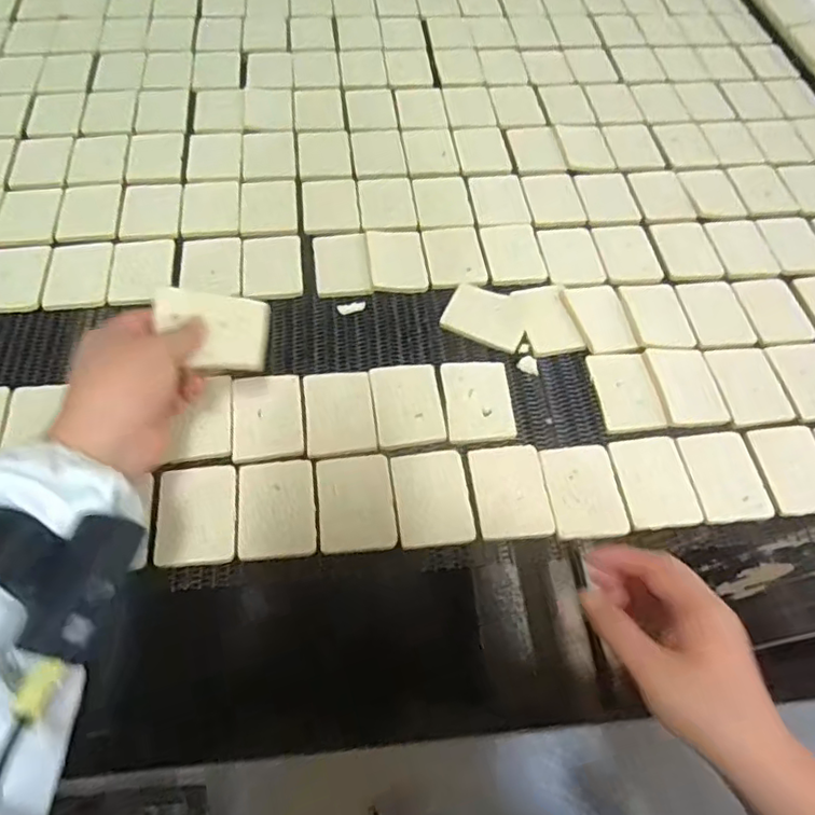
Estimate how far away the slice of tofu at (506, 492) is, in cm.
50.2
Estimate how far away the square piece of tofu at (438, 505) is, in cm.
49.7
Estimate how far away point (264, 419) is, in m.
0.53
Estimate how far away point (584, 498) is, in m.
0.50
